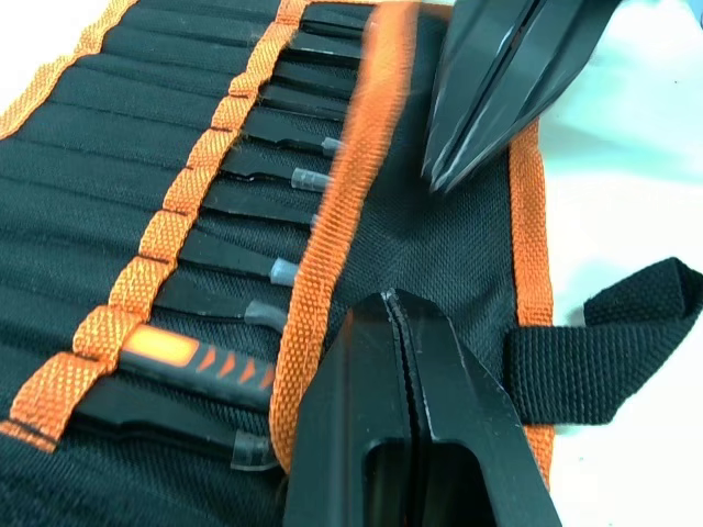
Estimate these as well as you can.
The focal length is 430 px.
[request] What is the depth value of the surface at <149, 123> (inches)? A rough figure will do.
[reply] 5 inches
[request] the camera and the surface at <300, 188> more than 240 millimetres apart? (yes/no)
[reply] no
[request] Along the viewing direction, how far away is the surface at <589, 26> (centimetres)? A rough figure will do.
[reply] 11 centimetres
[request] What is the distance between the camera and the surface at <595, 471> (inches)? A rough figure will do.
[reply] 4 inches
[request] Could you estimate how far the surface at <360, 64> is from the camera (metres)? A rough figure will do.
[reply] 0.15 metres
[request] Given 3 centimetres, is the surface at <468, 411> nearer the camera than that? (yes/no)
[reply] no
